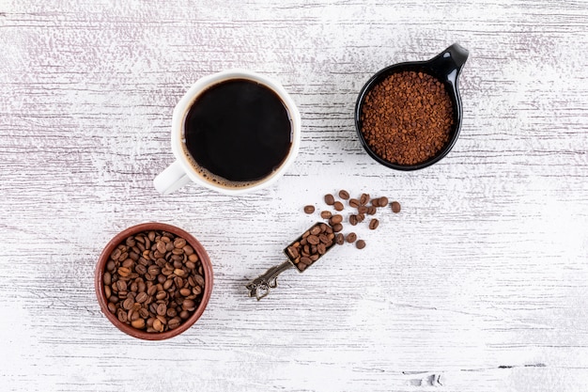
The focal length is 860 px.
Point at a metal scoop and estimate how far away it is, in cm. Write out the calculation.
Position in the image: (296, 258)
Opposite edges: (249, 295), (332, 228)
Size in the image = sqrt((332 - 249)^2 + (295 - 228)^2) = 107 px
True size ≈ 8.4 cm
Depth = focal length * true size / size in the image = 860 * 8.4 / 107 = 67.5 cm
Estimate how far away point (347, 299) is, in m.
0.701
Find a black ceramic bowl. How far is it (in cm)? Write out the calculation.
Position in the image: (436, 70)
Opposite edges: (374, 159), (462, 47)
Size in the image = sqrt((462 - 374)^2 + (159 - 47)^2) = 142 px
True size ≈ 10.7 cm
Depth = focal length * true size / size in the image = 860 * 10.7 / 142 = 64.8 cm
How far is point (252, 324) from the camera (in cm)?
70.1
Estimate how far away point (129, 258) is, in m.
0.666
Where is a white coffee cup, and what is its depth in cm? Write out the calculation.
Position in the image: (187, 162)
Opposite edges: (153, 182), (286, 94)
Size in the image = sqrt((286 - 153)^2 + (182 - 94)^2) = 159 px
True size ≈ 11.4 cm
Depth = focal length * true size / size in the image = 860 * 11.4 / 159 = 61.7 cm
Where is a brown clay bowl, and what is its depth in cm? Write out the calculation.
Position in the image: (101, 285)
Opposite edges: (94, 285), (211, 275)
Size in the image = sqrt((211 - 94)^2 + (285 - 275)^2) = 117 px
True size ≈ 8.9 cm
Depth = focal length * true size / size in the image = 860 * 8.9 / 117 = 65.4 cm
